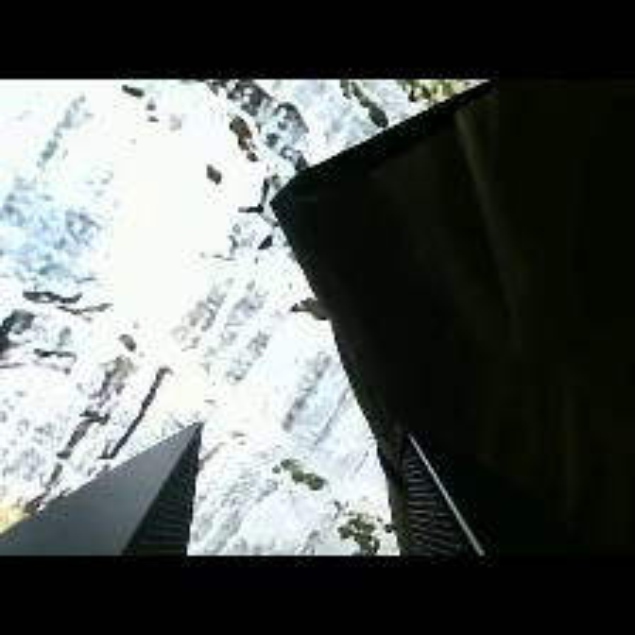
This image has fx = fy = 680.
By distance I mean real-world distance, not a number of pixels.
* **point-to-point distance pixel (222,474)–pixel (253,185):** 0.091 metres
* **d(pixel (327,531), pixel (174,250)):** 0.111 metres
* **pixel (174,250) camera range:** 0.197 metres
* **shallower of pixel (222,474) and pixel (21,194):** Pixel (21,194)
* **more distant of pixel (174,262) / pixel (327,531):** Pixel (327,531)
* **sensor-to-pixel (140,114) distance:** 0.186 metres
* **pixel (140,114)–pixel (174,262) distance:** 0.042 metres
